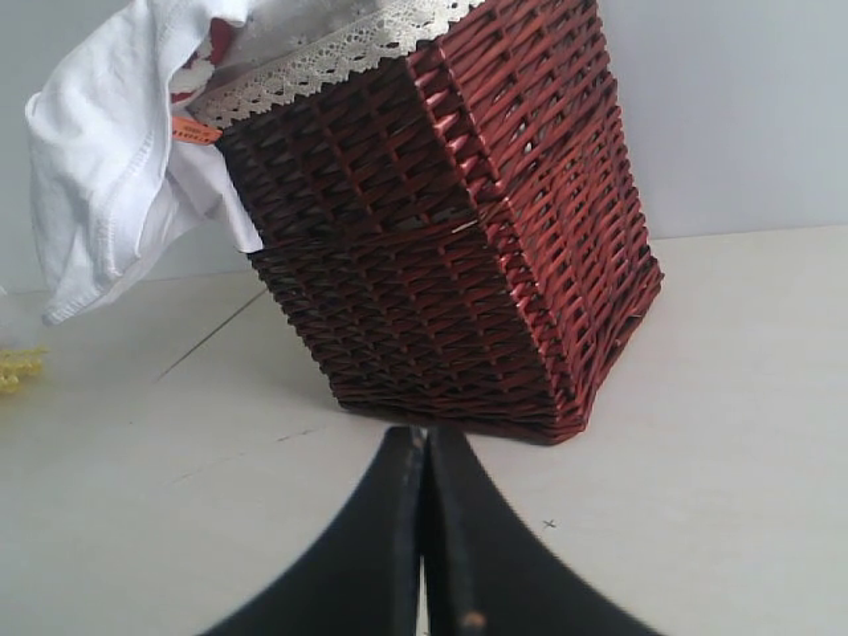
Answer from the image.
### How far should I advance the hand so its fingertips are level with the small orange tag seen at (196, 129), in cm? Reply in plain English.
Ignoring sideways offset, the small orange tag seen at (196, 129) is ahead of the fingertips along the approach axis by 39.4 centimeters.

### If I wanted my jaws lined up with the small orange tag seen at (196, 129), how far would I slide sideways, in cm? Reply in plain English.
Seen from the wrist camera, the small orange tag seen at (196, 129) is offset from the fingertips by 16.0 centimeters to the left.

### Please estimate the fingertips' distance from the basket seen at (464, 239). Report lengths in cm. Reply in plain English.
Right now, the basket seen at (464, 239) is 32.5 centimeters from the gripper tips.

### What vertical offset, in the gripper frame, lies between the small orange tag seen at (196, 129) and the gripper's approach axis, in cm? Reply in plain English.
The vertical component of the small orange tag seen at (196, 129)'s offset from the gripper axis, in the wrist image, is 1.6 centimeters up.

